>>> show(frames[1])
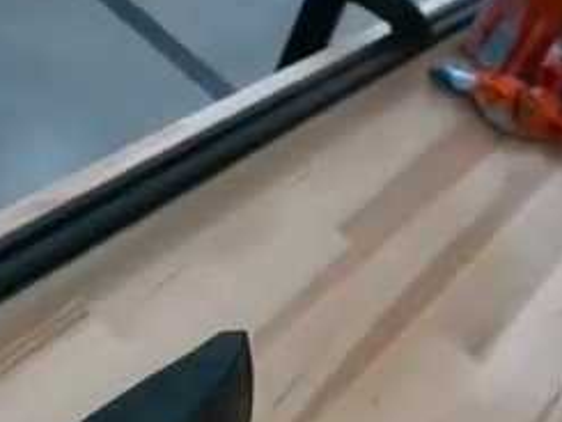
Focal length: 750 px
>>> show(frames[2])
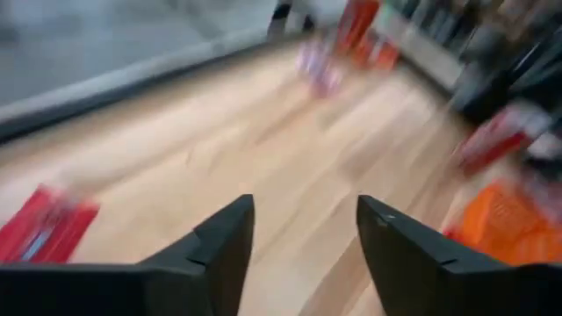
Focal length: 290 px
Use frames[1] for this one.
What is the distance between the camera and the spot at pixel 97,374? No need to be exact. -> Roughly 34 centimetres.
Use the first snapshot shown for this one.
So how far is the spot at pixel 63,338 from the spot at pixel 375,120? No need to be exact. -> Somewhere around 27 centimetres.
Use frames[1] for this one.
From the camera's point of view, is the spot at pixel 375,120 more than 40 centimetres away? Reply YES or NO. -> YES
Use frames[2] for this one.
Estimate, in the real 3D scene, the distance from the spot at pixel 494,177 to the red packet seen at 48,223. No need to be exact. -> Around 67 centimetres.
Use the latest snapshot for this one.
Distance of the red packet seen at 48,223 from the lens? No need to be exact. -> The camera is 26 centimetres from the red packet seen at 48,223.
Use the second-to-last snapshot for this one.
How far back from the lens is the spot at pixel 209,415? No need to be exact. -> 8 centimetres, roughly.
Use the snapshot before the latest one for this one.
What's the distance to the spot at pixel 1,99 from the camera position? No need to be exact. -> Somewhere near 161 centimetres.
